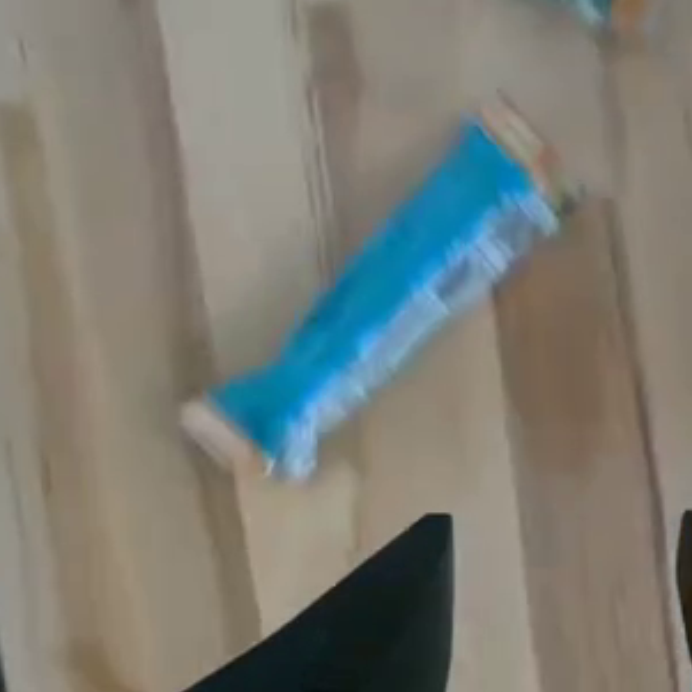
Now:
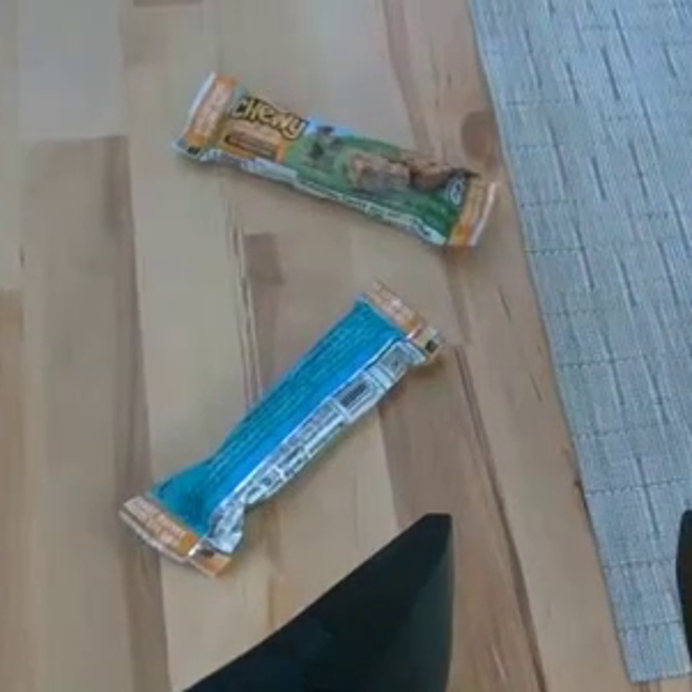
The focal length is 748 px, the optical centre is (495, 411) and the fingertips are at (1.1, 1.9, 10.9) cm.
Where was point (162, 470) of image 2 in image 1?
[225, 364]
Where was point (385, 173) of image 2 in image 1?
out of view
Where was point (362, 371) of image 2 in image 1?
[468, 248]
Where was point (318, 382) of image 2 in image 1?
[410, 260]
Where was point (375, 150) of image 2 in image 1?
out of view
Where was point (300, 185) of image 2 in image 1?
out of view
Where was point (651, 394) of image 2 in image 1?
out of view
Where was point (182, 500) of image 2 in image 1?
[246, 416]
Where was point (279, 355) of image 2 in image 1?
[360, 204]
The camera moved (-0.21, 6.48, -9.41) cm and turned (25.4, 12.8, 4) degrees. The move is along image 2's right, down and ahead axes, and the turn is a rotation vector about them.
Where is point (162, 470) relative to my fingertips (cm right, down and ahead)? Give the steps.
Same point in image 1: (225, 364)
Lens distortion: small
Corrected for the turn = (225, 364) rotated by (-25.4, -12.8, -4) degrees = (-12, 759)
Disparity in y = 759 - 470 = 289 px
Pixels from centre = 759 - 411 = 348 px
Depth = (focal length * move down - pixels from centre * move ahead) / disparity = (748 * 6.48 - 348 * (-9.41)) / 289 = (4847.04 - (-3274.68)) / 289 = 8121.72 / 289 = 28.1 cm
Right of the camera = (x - centre x) * depth / focal length = (162 - 495) * 28.1 / 748 = -12.5 cm
Down from the camera = (y - centre y) * depth / focal length = (470 - 411) * 28.1 / 748 = 2.2 cm
Offset = (right, down, depth) - fingertips = (-12.5, 2.2, 28.1) - (1.1, 1.9, 10.9) = (-13.6, 0.3, 17.2) cm
Between the fingers? no
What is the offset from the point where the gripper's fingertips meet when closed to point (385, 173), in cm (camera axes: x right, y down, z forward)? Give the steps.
Same point in image 1: out of view, so can't triangulate
Depth ≈ 32.0 cm
Right of the camera = (x - centre x) * depth / focal length = (385 - 495) * 32.0 / 748 = -4.7 cm
Down from the camera = (y - centre y) * depth / focal length = (173 - 411) * 32.0 / 748 = -10.2 cm
Offset = (right, down, depth) - fingertips = (-4.7, -10.2, 32.0) - (1.1, 1.9, 10.9) = (-5.8, -12.1, 21.1) cm
Between the fingers? no
